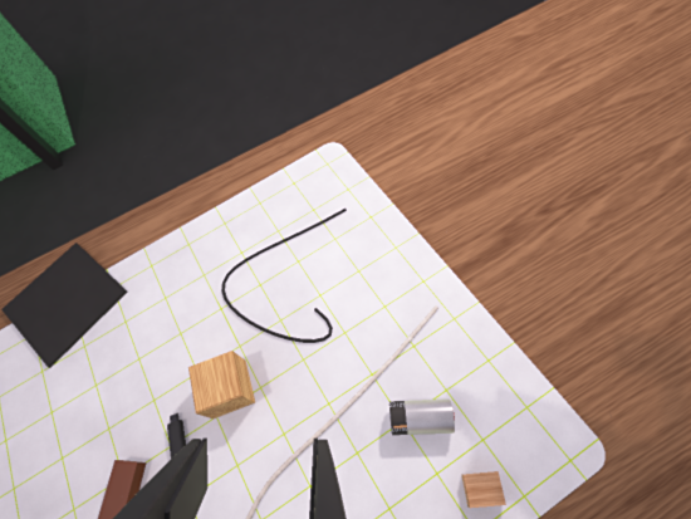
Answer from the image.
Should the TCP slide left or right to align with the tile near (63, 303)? Left.
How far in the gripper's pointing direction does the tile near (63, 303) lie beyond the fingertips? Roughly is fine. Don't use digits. Thirty-three centimetres.
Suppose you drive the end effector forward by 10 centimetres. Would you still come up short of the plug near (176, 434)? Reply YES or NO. YES.
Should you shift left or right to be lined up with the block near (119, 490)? Left.
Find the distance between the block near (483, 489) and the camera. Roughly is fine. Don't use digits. Thirty-two centimetres.
